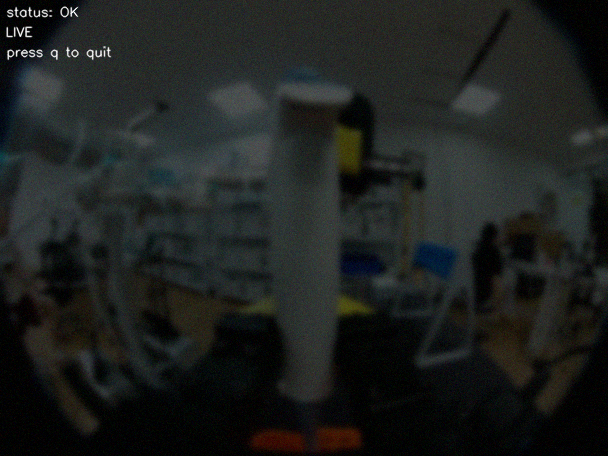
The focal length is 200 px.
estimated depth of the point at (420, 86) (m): 1.6
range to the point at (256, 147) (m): 3.0
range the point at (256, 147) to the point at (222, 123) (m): 0.7
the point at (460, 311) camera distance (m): 1.8
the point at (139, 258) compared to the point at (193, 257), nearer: point at (139, 258)
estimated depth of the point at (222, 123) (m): 2.7
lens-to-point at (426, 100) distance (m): 1.9
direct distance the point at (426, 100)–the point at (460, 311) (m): 2.7
